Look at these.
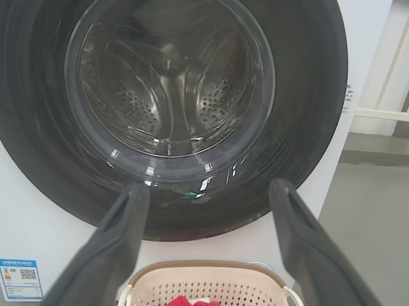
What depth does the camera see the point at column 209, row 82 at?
roughly 48.3 centimeters
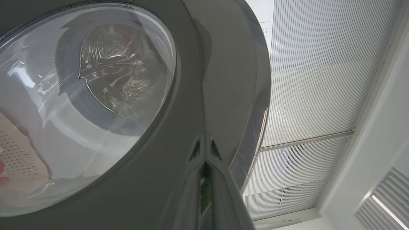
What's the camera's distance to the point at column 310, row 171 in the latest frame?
roughly 196.7 centimeters
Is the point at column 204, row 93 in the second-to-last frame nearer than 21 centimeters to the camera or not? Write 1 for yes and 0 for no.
0
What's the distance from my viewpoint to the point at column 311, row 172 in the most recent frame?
roughly 198.6 centimeters
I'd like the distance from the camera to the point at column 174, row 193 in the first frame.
roughly 49.8 centimeters
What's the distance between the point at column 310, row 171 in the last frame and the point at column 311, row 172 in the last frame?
roughly 4.3 centimeters
